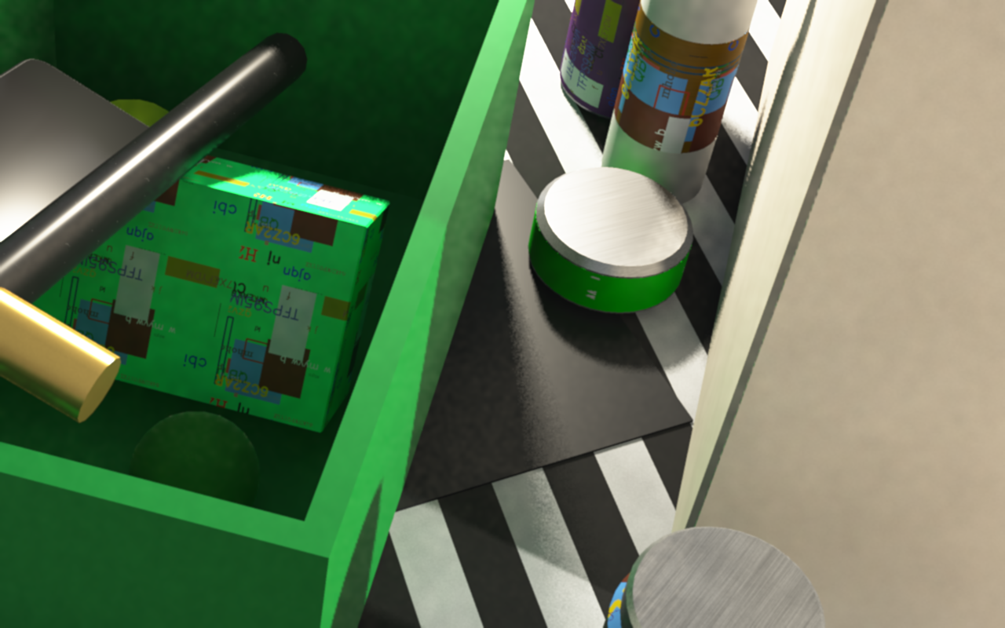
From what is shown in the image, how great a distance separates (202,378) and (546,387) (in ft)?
0.592

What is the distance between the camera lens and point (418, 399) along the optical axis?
0.770m

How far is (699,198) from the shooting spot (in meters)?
0.994

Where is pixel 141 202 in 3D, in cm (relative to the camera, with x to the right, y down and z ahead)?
(-14.7, -4.5, 70.6)

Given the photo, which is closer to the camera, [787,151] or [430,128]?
[787,151]

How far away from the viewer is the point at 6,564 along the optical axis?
61.5 centimetres

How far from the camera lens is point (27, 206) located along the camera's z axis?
0.696 meters

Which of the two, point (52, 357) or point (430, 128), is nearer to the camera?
point (52, 357)

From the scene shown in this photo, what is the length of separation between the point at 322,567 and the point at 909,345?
0.232m

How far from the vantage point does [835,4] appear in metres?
0.700

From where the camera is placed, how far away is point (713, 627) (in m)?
0.601

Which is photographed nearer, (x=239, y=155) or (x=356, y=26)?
(x=356, y=26)

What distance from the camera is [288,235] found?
2.511 ft

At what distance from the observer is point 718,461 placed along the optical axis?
712 millimetres

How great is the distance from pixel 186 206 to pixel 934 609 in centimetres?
36.9

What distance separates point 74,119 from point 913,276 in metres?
0.374

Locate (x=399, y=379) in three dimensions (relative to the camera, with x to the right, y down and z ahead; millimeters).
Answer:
(-39, 25, 659)
